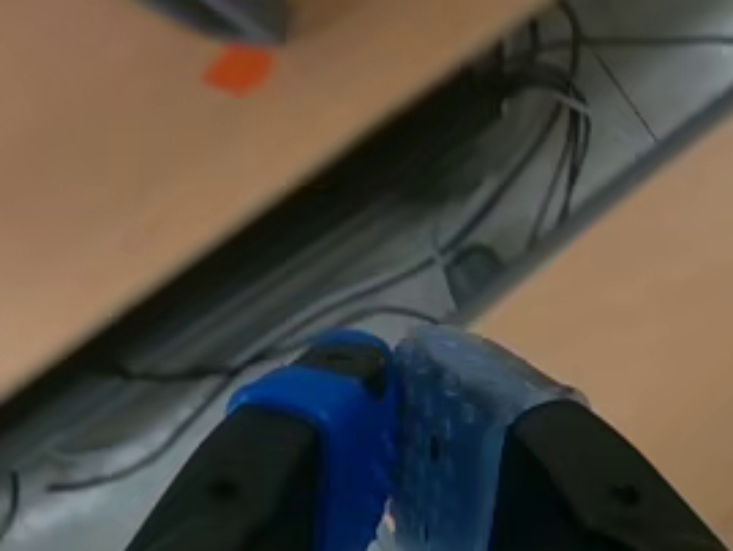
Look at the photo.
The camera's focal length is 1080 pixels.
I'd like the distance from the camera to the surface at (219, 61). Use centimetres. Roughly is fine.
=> I'd say 44 centimetres.
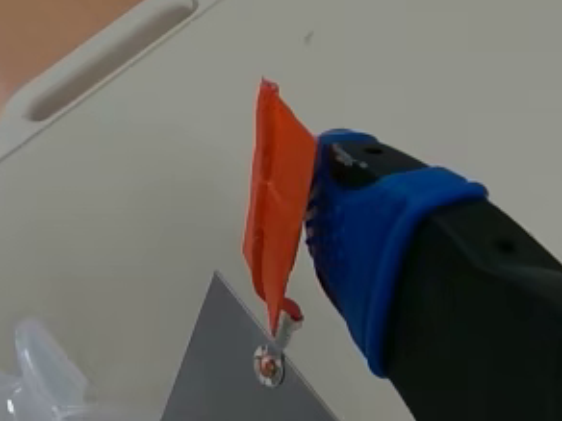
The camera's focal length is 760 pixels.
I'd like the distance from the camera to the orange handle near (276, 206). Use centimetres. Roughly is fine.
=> I'd say 12 centimetres.
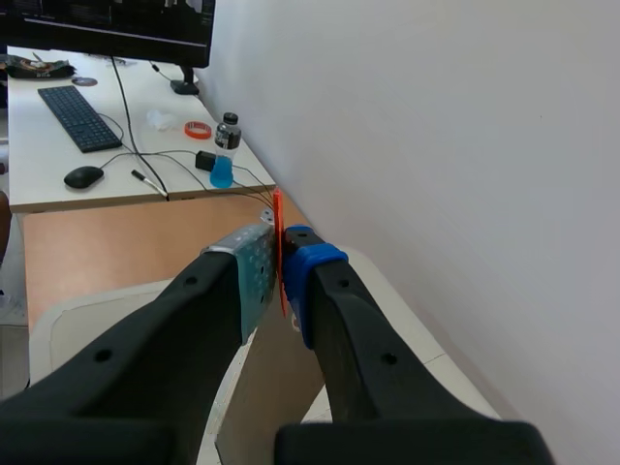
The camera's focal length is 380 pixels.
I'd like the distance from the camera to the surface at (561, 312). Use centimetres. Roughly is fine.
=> I'd say 58 centimetres.
